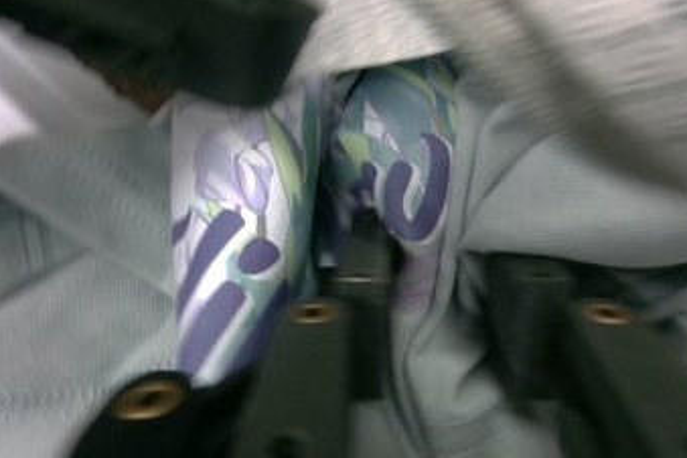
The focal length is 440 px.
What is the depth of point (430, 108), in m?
0.08
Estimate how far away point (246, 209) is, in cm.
7.3
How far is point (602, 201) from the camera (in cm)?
7.6
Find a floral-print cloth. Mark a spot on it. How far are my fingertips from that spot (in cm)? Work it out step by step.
Where the fingertips would meet: at (429, 240), depth ≈ 11.2 cm
Floral-print cloth: at (234, 246), depth ≈ 7.3 cm
Ahead = object depth - fingertip depth = 7.3 - 11.2 = -3.9 cm
Right of the fingertips ≈ -3.5 cm
Down from the fingertips ≈ -0.1 cm
Straight-line distance = √(ahead² + right² + down²) = √((-3.9)² + (-3.5)² + (-0.1)²) = 5.2 cm
